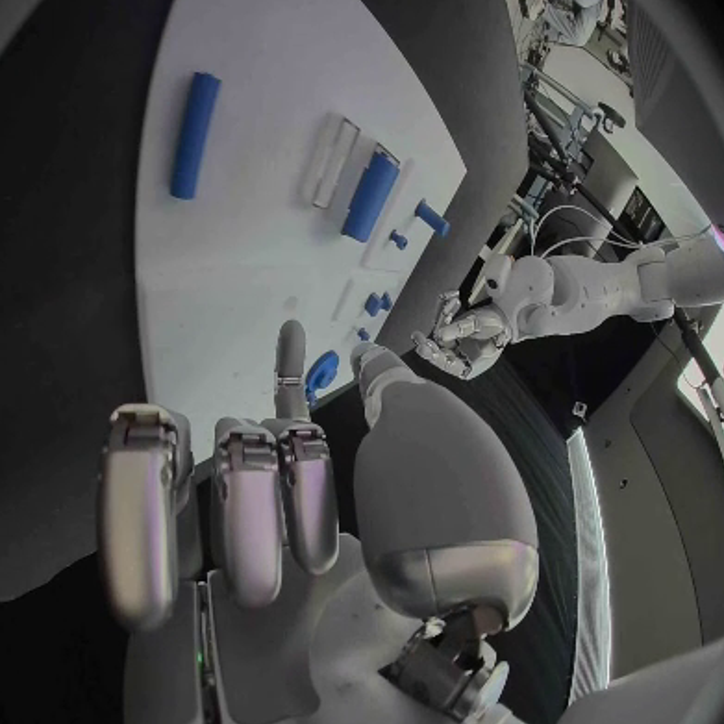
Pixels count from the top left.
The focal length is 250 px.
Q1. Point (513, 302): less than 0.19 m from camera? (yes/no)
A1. No.

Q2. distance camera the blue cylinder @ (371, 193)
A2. 0.182 m.

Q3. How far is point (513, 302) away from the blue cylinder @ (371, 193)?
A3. 0.296 m.

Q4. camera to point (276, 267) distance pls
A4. 0.193 m.

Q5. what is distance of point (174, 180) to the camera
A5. 0.089 m.

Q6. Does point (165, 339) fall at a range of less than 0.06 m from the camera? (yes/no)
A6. No.

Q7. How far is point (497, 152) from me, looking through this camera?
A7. 0.382 m.

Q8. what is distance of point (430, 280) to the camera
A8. 0.529 m.

